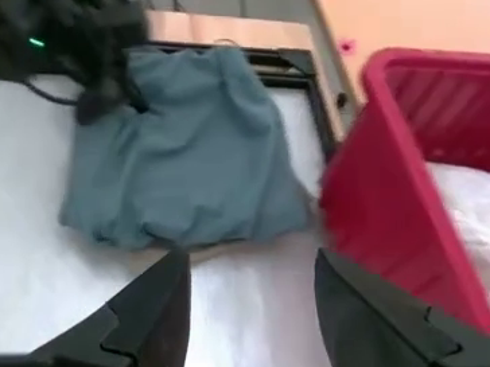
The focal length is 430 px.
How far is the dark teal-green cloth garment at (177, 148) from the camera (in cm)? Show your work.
Actual size ≈ 26.0 cm
Edge pixels: (72, 153), (286, 143)
Size in the image = sqrt((286 - 72)^2 + (153 - 143)^2) = 214 px
Depth = focal length * actual size / size in the image = 430 * 26.0 / 214 = 52.2 cm
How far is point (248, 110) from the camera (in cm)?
55.4
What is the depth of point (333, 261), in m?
0.10
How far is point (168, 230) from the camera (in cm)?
46.5
